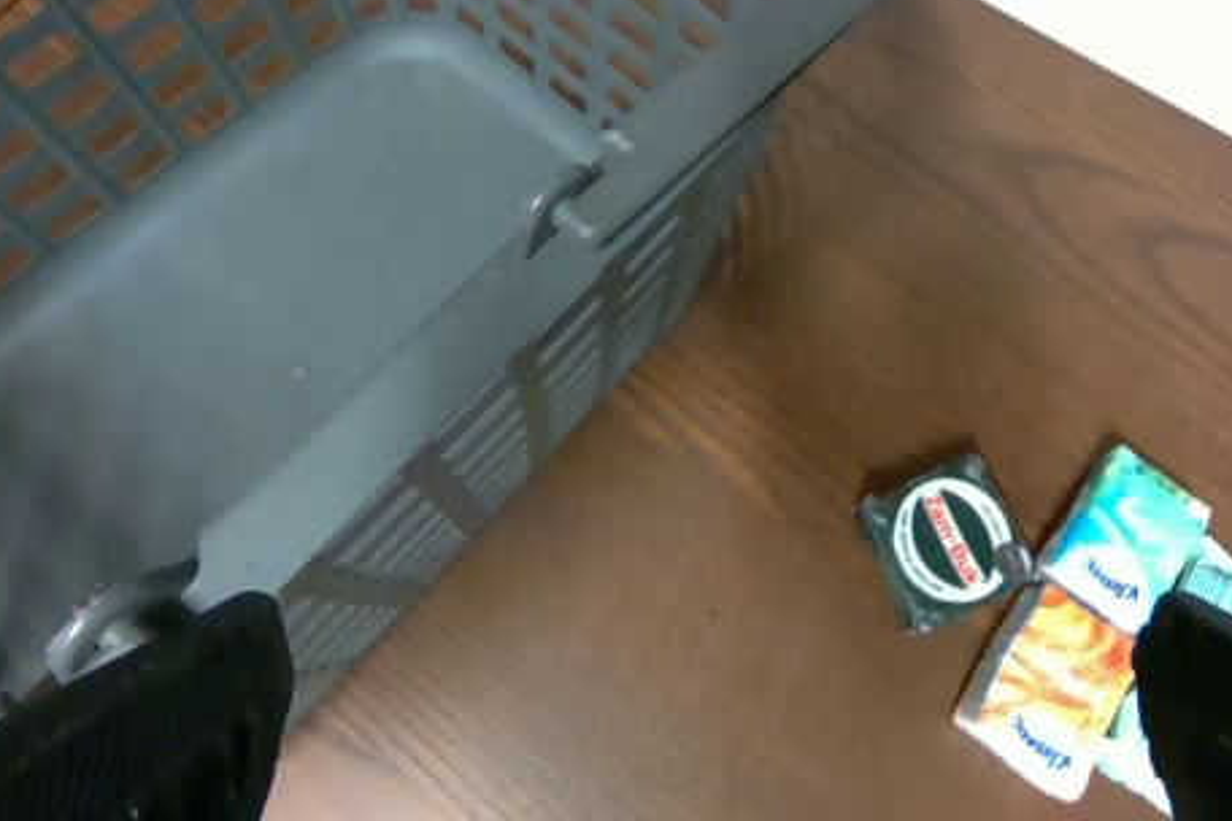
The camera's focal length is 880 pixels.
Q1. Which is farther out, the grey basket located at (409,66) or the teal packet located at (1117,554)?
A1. the grey basket

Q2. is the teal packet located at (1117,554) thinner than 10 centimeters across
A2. yes

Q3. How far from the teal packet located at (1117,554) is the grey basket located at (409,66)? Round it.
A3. 43 centimeters

